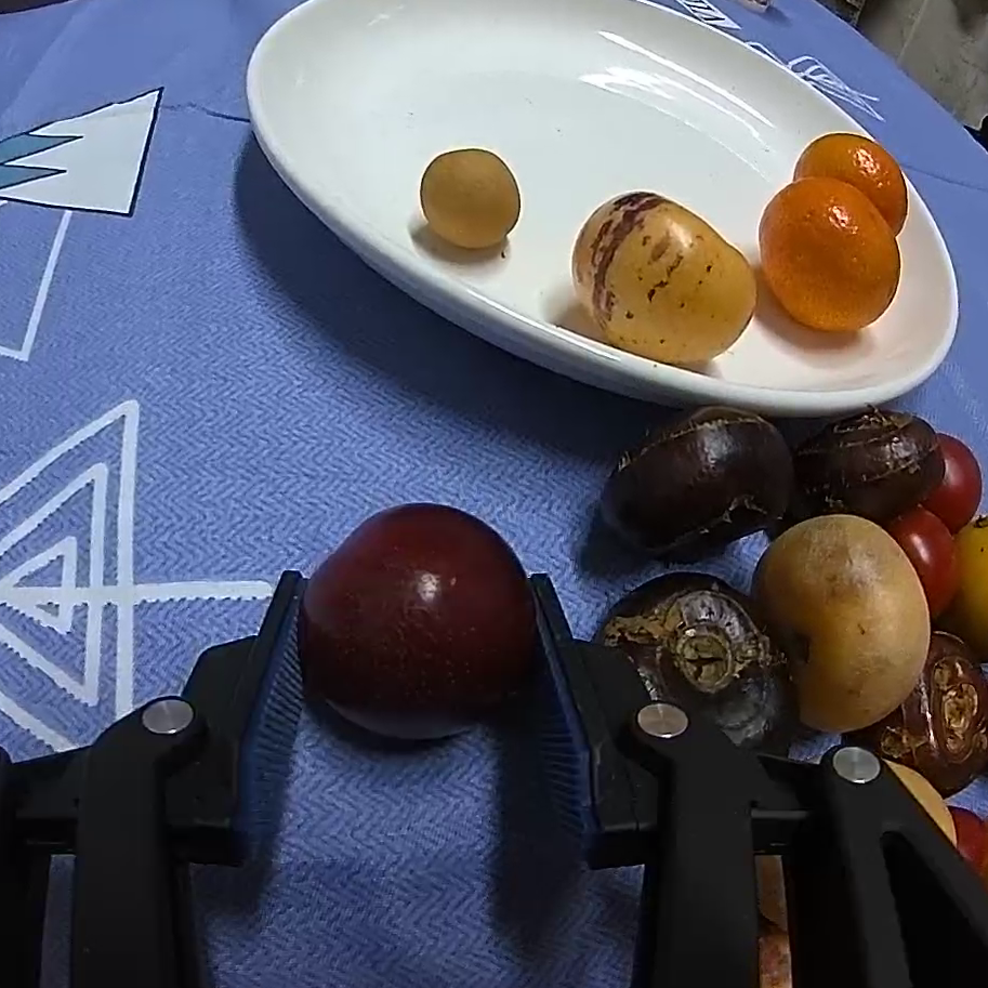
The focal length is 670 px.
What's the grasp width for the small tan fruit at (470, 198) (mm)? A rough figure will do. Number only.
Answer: 27
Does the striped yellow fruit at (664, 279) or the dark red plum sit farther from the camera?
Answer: striped yellow fruit
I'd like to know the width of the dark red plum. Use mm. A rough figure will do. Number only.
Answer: 37
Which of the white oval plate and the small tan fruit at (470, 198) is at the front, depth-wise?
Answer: small tan fruit
